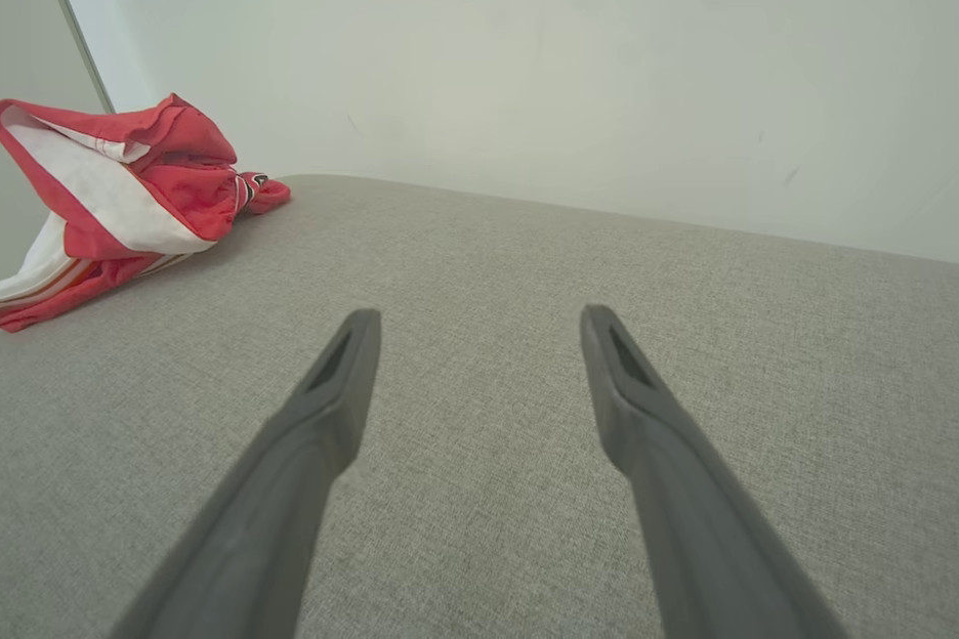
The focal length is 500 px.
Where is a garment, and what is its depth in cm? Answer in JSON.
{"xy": [114, 199], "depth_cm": 34.3}
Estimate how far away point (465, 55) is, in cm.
61.3
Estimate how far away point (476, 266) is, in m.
0.342
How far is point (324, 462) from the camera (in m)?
0.079
